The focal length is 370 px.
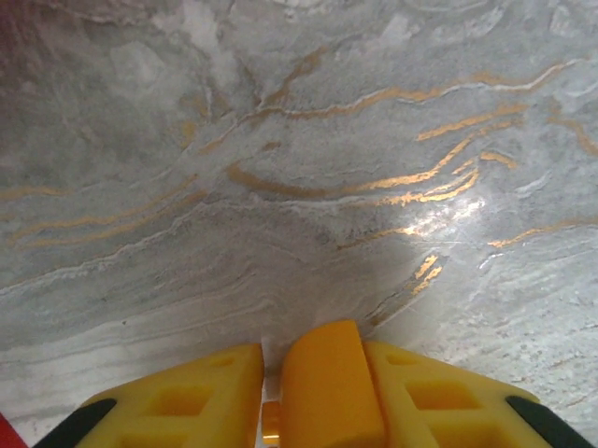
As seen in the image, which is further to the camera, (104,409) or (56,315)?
(56,315)

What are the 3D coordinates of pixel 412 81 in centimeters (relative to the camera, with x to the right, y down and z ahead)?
(2.1, -2.8, 7.1)

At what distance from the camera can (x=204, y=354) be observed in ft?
0.296

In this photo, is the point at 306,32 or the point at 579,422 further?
the point at 579,422

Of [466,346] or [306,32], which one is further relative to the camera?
[466,346]

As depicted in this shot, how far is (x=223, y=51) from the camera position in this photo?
6.7 centimetres

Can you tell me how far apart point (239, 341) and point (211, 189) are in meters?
0.039

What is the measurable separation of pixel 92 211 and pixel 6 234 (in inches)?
0.77

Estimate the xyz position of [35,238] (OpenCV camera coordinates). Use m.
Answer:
(-0.057, 0.003, 0.077)

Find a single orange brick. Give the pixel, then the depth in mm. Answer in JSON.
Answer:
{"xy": [322, 383], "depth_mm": 74}

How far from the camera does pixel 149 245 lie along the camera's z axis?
0.079 m

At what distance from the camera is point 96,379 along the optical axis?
9.1 cm

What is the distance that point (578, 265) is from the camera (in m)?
0.088

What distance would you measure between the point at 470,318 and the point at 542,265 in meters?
0.021

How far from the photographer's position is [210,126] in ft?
0.235

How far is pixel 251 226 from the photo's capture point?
79 millimetres

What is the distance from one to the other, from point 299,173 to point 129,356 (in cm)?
6.1

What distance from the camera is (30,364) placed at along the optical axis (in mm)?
88
